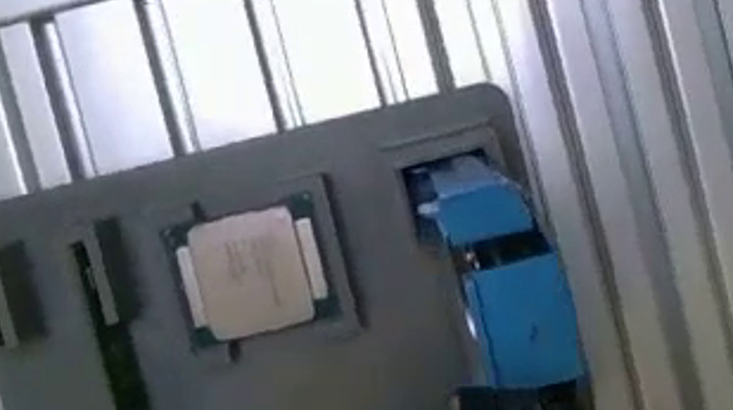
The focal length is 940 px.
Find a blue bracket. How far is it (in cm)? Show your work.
Pixel: (523, 318)
Endpoints: (463, 287), (554, 251)
Span in the image = sqrt((554 - 463)^2 + (287 - 251)^2) = 98 px
Actual span ≈ 1.9 cm
Depth = focal length * actual span / span in the image = 940 * 1.9 / 98 = 18.2 cm
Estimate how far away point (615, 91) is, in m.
0.345
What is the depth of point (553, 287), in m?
0.184
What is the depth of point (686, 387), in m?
0.347
